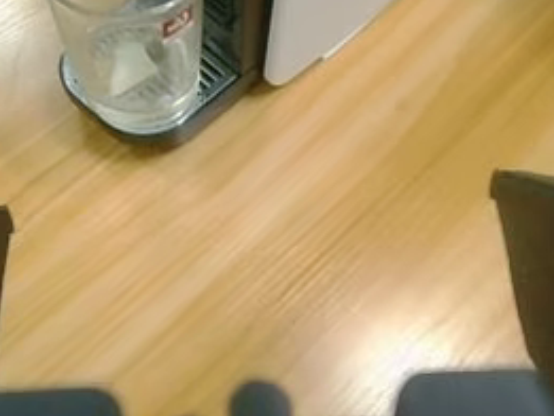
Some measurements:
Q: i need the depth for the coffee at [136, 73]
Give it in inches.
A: Looks like 11.6in.
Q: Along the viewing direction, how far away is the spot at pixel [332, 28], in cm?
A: It's about 38.1cm away.
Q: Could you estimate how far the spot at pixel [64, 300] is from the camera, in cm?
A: 31.1cm or so.
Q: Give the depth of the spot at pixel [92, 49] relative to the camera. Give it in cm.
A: Estimated at 27.7cm.
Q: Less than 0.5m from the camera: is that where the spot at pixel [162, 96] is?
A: yep
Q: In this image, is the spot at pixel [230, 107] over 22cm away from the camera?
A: yep
